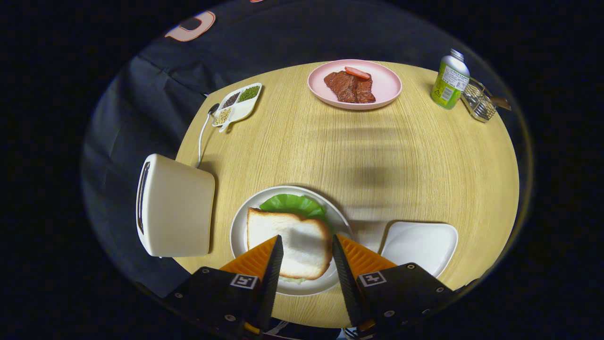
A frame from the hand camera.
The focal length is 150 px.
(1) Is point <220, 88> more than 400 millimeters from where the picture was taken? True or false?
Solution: True
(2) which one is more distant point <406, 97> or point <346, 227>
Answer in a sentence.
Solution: Point <406, 97> is further away.
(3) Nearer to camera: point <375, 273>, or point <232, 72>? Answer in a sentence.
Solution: Point <375, 273> is in front.
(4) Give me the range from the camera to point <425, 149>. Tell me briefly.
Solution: Looks like 204 millimeters.
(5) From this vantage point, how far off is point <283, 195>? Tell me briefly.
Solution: 234 millimeters, roughly.
